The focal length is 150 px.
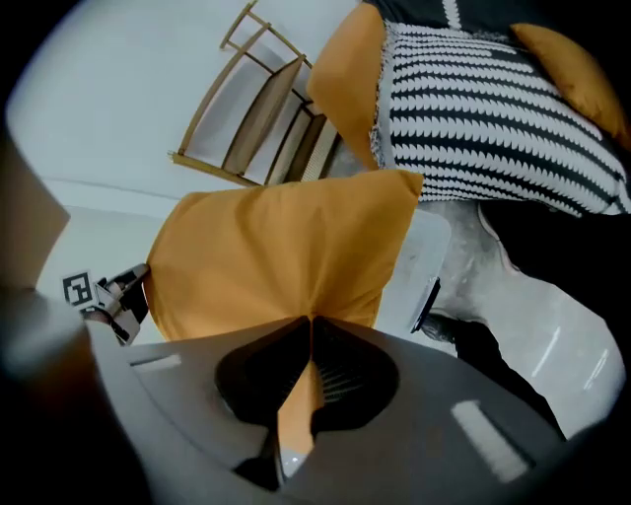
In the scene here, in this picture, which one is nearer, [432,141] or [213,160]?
[432,141]

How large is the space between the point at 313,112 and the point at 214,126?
2.132 ft

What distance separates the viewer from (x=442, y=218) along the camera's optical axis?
27.2 centimetres

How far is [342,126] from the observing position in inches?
11.78

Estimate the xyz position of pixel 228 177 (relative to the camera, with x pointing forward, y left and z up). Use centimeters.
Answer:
(46.4, 31.5, 25.7)

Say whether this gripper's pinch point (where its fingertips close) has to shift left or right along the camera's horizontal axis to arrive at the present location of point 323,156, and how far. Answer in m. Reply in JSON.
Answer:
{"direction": "right", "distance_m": 0.050}

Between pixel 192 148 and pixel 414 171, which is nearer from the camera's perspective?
pixel 414 171

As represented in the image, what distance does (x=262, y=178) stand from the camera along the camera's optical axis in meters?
0.82

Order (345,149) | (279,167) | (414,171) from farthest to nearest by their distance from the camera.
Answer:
(279,167)
(345,149)
(414,171)

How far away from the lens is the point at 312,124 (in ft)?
2.77

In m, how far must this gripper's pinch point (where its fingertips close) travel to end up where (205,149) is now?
0.85

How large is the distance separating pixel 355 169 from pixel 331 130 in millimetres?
251

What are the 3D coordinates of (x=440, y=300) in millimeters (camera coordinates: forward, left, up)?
(459, -479, -201)

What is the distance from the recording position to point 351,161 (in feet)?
2.36

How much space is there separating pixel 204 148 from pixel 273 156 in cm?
39.9

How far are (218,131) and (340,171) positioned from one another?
663mm

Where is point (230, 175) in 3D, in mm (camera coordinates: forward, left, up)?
(464, 308, 264)

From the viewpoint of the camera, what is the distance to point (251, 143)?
0.46 meters

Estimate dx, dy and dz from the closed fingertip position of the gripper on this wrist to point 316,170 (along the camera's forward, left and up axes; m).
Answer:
(0.624, -0.014, 0.464)

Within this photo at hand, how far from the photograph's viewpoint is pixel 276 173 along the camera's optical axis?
34.16 inches

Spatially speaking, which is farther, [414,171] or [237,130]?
[237,130]

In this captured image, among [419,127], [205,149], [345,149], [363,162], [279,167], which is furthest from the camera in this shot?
[279,167]

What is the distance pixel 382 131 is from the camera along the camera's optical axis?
0.28m

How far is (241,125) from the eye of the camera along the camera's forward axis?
59.0 cm

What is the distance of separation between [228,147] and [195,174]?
0.695 ft

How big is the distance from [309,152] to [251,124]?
0.30 m
